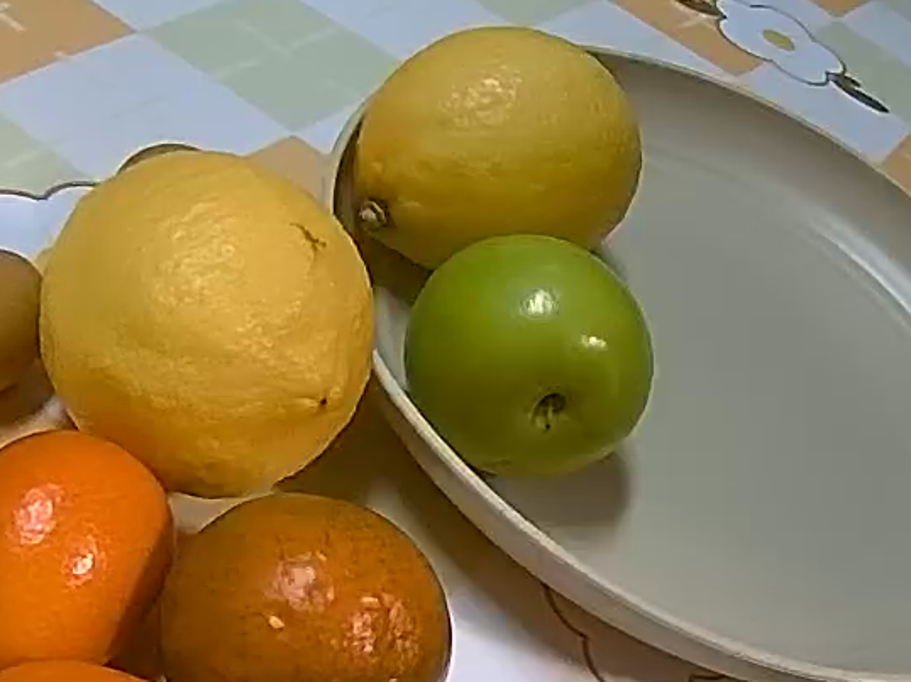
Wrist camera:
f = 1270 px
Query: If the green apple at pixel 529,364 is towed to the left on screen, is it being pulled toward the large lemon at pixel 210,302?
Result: yes
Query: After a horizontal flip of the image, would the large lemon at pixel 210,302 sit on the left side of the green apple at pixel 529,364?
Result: no
